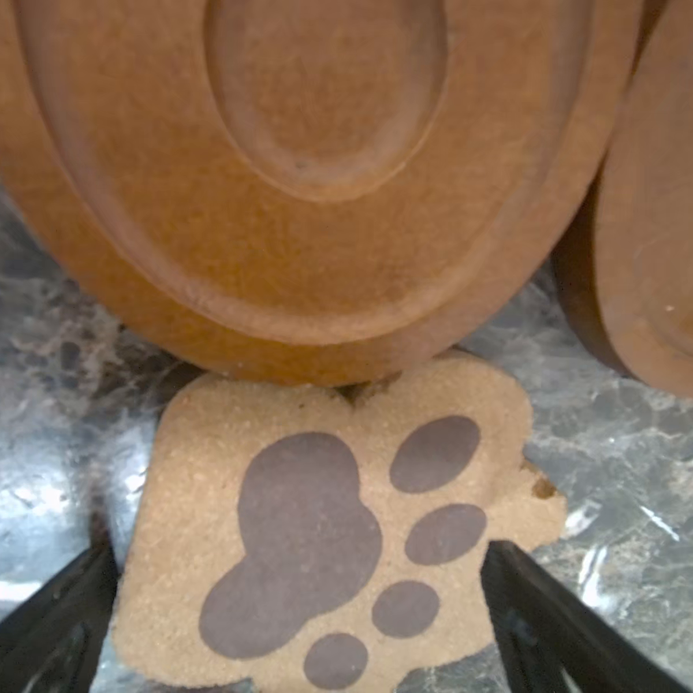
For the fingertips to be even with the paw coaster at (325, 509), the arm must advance 6 millimeters.
